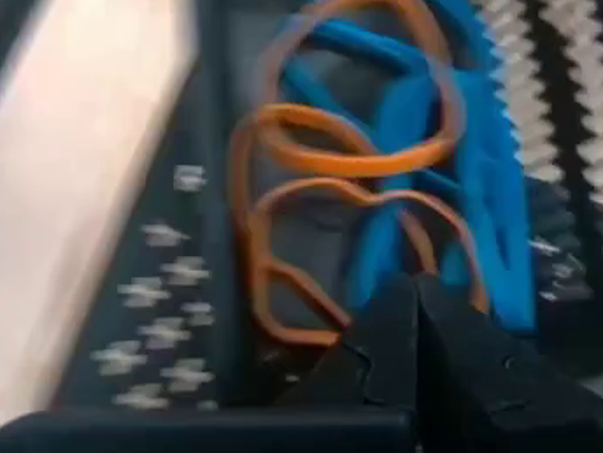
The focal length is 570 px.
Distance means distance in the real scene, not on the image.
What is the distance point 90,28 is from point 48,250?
0.123m

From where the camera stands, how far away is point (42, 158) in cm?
28.6

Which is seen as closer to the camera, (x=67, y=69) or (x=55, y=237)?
(x=55, y=237)

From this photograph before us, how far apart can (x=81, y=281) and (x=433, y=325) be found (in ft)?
0.742

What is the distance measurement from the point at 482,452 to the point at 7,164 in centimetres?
27.6

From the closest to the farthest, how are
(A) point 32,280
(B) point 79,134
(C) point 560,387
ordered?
(C) point 560,387 → (A) point 32,280 → (B) point 79,134

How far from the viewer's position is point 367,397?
6.1cm

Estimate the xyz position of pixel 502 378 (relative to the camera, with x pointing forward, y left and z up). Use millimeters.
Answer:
(64, -23, -18)

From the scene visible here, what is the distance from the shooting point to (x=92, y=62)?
30.7 cm

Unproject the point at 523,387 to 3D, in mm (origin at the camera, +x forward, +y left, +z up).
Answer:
(62, -25, -18)

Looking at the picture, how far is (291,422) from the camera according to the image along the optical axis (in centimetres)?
3.5

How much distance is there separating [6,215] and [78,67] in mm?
85

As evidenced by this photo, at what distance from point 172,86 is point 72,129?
0.180ft

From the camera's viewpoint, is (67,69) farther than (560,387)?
Yes

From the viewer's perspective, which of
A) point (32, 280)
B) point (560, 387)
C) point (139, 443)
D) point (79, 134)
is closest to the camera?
point (139, 443)

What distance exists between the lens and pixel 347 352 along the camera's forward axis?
7.2cm

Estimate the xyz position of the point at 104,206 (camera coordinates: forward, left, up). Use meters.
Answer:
(0.286, 0.094, 0.010)

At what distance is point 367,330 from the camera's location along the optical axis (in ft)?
0.257

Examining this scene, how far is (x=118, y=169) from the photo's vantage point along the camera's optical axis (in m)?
0.293

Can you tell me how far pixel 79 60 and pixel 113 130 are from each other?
0.143 ft

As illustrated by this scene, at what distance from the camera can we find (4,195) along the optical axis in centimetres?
27.7

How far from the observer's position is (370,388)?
0.063m
